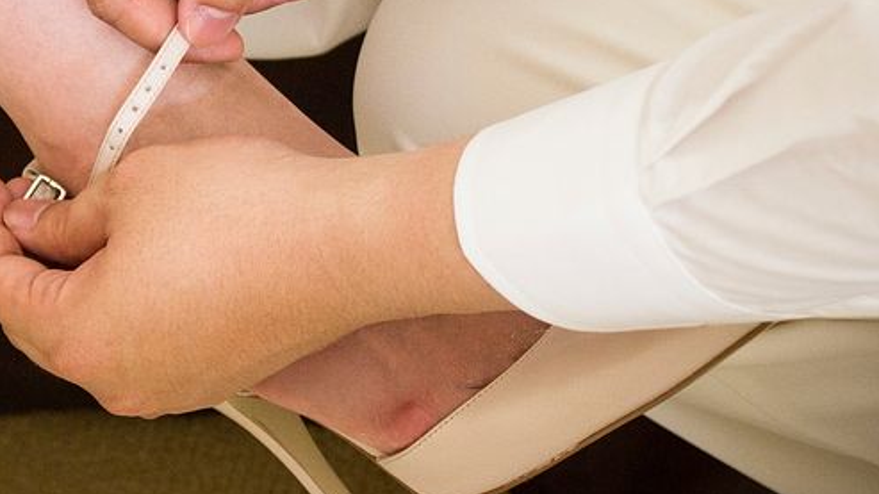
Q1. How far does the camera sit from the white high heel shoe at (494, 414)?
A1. About 0.701 m

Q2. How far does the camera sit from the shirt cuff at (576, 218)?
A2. About 0.577 m

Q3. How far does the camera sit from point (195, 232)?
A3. About 0.658 m

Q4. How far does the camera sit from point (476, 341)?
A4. About 0.718 m

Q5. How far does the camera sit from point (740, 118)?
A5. About 0.552 m

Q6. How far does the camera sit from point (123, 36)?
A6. About 0.721 m

